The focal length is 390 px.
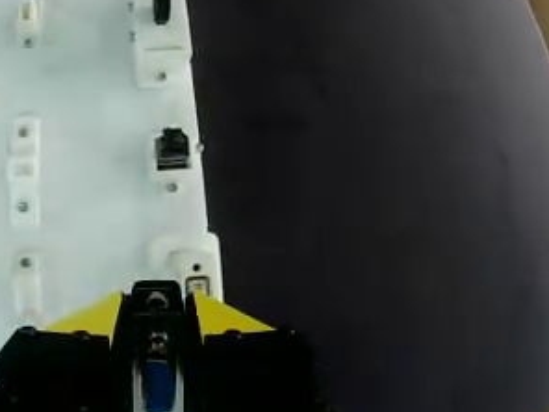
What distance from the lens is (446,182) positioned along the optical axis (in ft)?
0.912

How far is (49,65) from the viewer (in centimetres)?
18.1

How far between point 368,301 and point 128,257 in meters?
0.149

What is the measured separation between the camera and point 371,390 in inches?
9.42

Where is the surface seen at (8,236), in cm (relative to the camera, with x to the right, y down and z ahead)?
(-13.3, 2.0, 16.6)

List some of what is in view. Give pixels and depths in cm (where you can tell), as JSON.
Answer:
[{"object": "USB connector", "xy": [156, 383], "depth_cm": 9.5}, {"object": "socket", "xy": [197, 264]}]

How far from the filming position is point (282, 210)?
0.747ft

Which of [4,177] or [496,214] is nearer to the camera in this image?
[4,177]

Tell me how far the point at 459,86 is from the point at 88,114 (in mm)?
287

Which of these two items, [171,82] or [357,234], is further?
[357,234]

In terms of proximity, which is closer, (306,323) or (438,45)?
(306,323)

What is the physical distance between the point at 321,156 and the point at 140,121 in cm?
11.1

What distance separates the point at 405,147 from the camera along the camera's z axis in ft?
0.874

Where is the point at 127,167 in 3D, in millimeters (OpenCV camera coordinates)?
(-76, -19, 192)

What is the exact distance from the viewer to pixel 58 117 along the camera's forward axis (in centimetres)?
18.1

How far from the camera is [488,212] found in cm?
29.5

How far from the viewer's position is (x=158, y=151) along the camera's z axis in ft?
0.589

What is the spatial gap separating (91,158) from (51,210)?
3.5cm
